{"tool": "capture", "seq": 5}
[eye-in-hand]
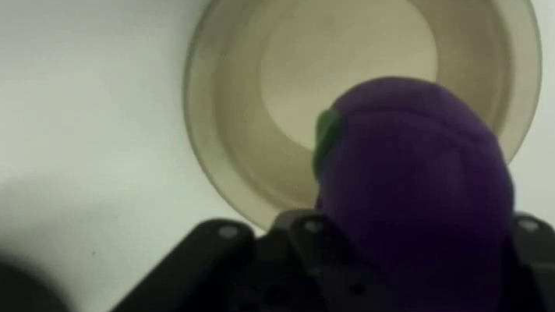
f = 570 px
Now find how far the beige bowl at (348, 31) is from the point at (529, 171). Looks like 13.7 cm.
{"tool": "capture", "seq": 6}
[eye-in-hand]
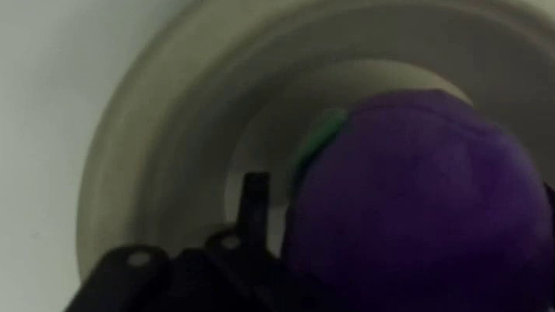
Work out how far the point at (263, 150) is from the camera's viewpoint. The camera is 17.4 cm from the point at (263, 150).
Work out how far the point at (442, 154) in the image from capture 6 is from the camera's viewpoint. 12.2 cm, roughly.
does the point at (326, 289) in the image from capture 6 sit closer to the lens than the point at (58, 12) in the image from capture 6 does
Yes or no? Yes
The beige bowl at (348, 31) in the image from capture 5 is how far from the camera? Roughly 27.5 cm.
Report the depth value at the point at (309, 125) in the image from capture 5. Estimated at 29.6 cm.
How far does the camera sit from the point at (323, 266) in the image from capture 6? Roughly 12.5 cm from the viewpoint.
